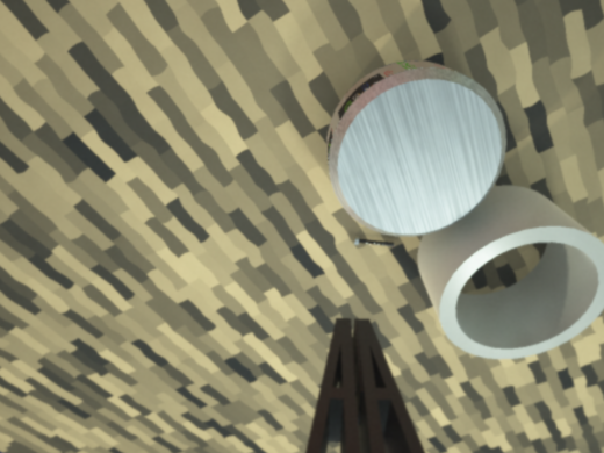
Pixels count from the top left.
1. Camera distance of the bolt seen at (372, 242) (millimetres)? A rough figure will do.
It's roughly 230 mm from the lens.
2. Give me the depth of the point at (287, 235). Report lengths in millimetres. A rough figure will do.
The camera is 233 mm from the point at (287, 235).
3. the point at (95, 155) further from lens than the can seen at (415, 148)
Reply YES or NO.
YES
